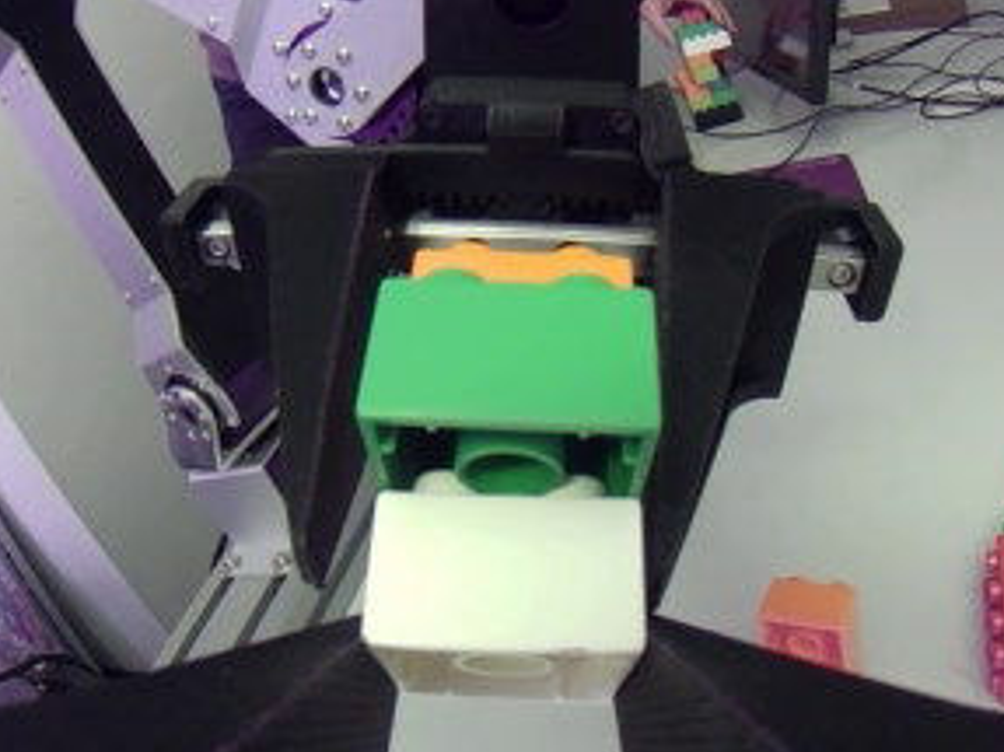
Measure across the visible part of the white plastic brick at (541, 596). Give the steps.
Real span: about 3.4 cm
Edge pixels: (366, 593), (646, 599)
Apparent span = sqrt((646 - 366)^2 + (599 - 593)^2) = 280 px
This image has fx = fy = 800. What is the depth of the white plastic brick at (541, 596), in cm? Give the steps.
Depth = focal length * real span / apparent span = 800 * 3.4 / 280 = 9.7 cm
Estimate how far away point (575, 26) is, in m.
0.151
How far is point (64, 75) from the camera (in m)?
0.314
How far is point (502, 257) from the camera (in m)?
0.116
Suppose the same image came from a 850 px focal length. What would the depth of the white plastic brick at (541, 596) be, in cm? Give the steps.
Depth = focal length * real span / apparent span = 850 * 3.4 / 280 = 10.3 cm
